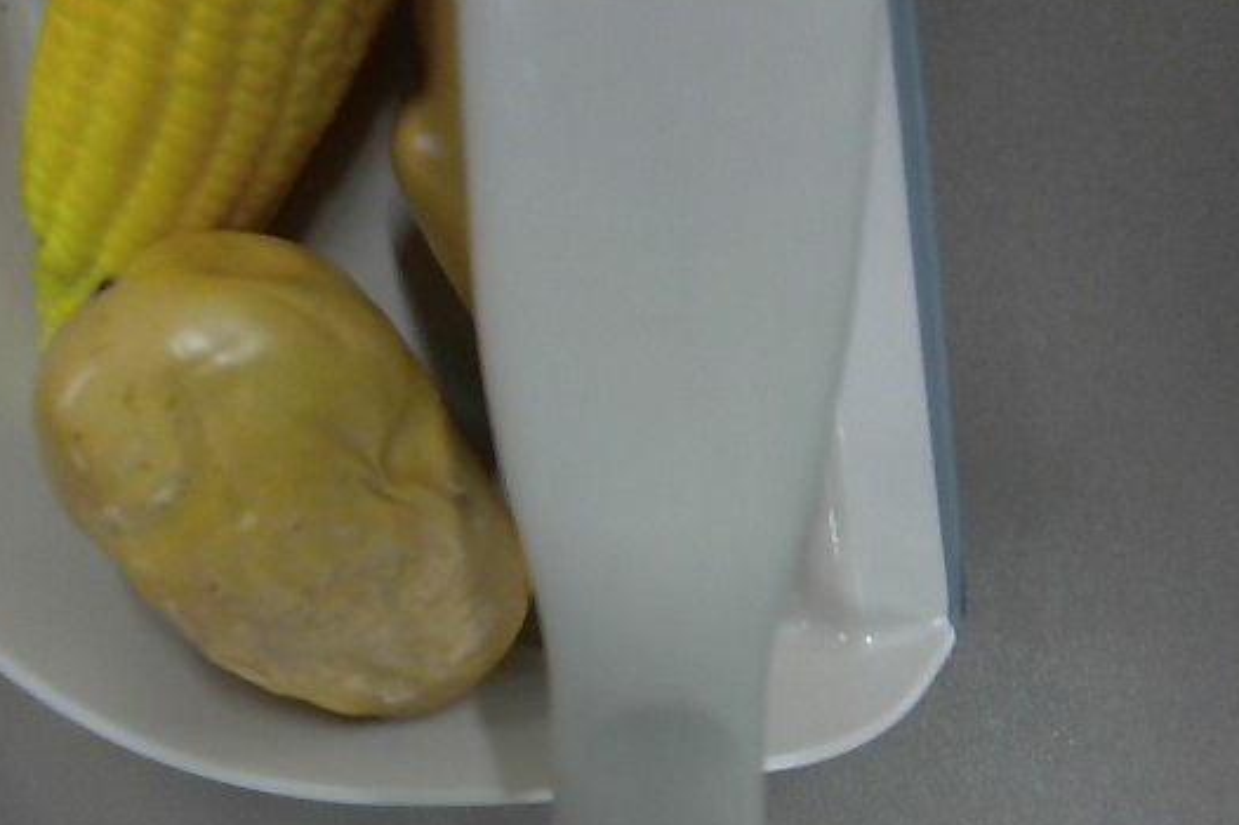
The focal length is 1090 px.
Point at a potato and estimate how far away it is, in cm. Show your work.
Pixel: (250, 439)
Opposite edges: (105, 286), (474, 682)
Size in the image = √((474 - 105)² + (682 - 286)²) = 541 px
Physical size ≈ 8.1 cm
Distance = focal length × physical size / size in the image = 1090 × 8.1 / 541 = 16.3 cm
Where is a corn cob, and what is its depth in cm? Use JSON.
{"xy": [199, 55], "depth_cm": 15.1}
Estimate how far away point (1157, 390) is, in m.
0.203
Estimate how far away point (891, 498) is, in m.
0.211
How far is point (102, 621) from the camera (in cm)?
18.3
